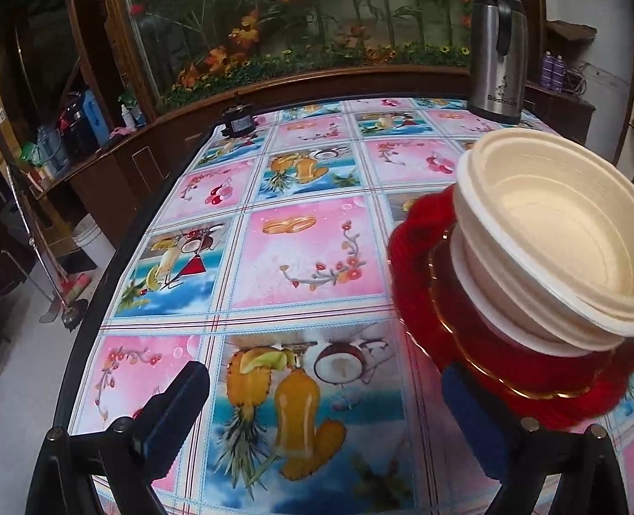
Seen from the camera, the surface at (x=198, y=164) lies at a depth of 456 millimeters.
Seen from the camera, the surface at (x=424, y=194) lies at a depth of 282 millimeters.
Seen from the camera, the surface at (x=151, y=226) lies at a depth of 342 millimeters.
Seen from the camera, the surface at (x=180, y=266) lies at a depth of 269 millimeters.
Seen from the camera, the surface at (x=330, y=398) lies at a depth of 157 millimeters.
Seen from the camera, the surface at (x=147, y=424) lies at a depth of 62 millimeters.
